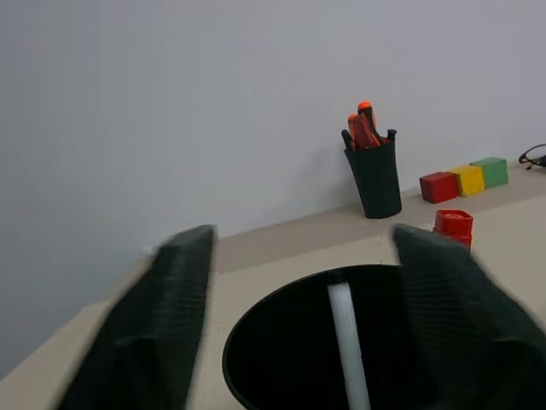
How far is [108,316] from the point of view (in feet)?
0.211

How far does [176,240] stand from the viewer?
0.265ft

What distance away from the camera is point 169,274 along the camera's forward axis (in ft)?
0.227

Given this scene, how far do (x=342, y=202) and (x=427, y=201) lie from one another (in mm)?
159

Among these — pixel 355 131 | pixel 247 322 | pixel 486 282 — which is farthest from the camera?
pixel 355 131

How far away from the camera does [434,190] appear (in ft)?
1.753

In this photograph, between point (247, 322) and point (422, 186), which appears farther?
point (422, 186)

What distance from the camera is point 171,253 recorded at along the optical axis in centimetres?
7.5

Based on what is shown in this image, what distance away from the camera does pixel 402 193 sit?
63.2 centimetres

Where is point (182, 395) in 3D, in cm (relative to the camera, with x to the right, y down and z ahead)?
(-2.0, 4.2, 7.4)

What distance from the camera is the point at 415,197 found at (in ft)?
1.944

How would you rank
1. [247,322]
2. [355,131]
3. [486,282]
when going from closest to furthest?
[486,282]
[247,322]
[355,131]

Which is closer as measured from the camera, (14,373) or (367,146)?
(14,373)

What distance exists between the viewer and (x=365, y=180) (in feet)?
1.750

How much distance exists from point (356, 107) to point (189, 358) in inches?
23.56

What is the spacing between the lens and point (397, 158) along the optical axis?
629mm

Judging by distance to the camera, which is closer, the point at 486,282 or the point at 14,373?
the point at 486,282

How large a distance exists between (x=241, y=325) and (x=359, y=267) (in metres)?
0.059

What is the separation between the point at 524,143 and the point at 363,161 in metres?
0.339

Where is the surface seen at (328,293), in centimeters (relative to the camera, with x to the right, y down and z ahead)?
(2.6, 4.2, 16.0)

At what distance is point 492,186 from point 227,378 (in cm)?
57.0

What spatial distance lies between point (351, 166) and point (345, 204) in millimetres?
133

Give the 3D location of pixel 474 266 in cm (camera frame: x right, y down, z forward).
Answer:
(4.2, 1.3, 7.0)
